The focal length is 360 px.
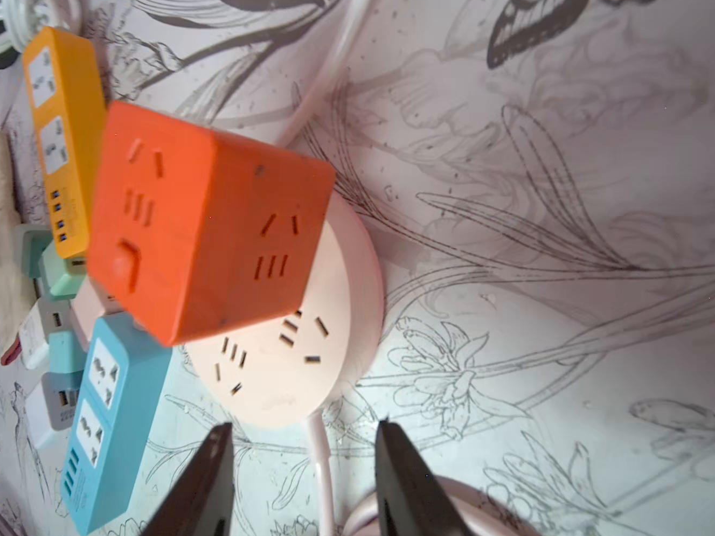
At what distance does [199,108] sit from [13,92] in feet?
1.175

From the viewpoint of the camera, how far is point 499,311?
0.469 feet

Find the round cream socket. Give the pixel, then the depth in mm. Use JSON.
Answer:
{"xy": [300, 376], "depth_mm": 150}

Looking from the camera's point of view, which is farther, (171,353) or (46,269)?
(46,269)

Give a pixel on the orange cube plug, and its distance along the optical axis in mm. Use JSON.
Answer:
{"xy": [205, 219], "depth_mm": 92}

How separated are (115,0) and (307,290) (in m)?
0.287

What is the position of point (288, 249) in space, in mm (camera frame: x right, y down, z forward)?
(-25, -6, 128)

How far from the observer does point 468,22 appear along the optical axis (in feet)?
0.456

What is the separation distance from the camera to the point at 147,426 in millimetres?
255

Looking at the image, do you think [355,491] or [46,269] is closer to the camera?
[355,491]

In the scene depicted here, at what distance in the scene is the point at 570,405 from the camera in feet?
0.445

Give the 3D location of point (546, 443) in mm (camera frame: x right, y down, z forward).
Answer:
(63, 55, 140)

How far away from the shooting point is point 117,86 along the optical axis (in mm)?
254

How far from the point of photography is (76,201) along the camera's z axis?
232 millimetres

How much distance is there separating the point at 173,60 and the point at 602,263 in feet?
0.838

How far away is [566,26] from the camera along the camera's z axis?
0.126m

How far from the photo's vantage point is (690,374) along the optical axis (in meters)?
0.121

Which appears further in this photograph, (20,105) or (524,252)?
(20,105)

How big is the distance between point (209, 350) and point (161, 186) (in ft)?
0.330
